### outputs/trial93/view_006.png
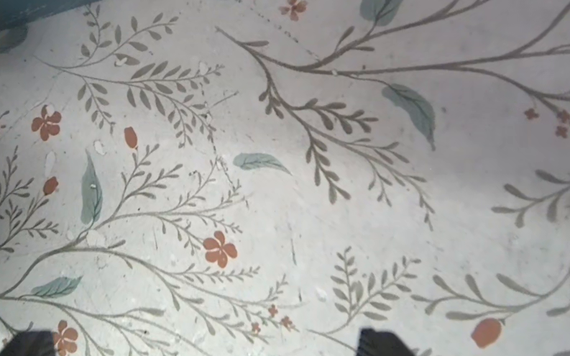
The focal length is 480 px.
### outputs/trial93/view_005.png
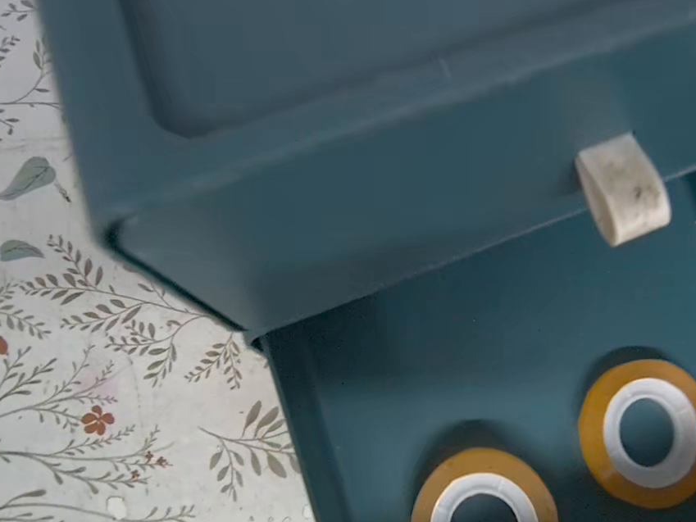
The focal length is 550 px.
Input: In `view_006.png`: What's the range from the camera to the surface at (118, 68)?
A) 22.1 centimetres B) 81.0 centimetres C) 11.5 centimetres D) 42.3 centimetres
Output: A) 22.1 centimetres
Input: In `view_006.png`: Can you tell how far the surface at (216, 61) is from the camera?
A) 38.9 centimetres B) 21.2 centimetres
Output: B) 21.2 centimetres
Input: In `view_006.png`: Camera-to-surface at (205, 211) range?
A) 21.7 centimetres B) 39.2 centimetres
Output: A) 21.7 centimetres
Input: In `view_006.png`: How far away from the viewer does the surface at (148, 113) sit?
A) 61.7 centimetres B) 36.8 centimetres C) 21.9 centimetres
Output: C) 21.9 centimetres
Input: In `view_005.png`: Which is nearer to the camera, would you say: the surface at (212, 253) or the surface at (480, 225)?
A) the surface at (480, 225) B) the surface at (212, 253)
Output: B) the surface at (212, 253)
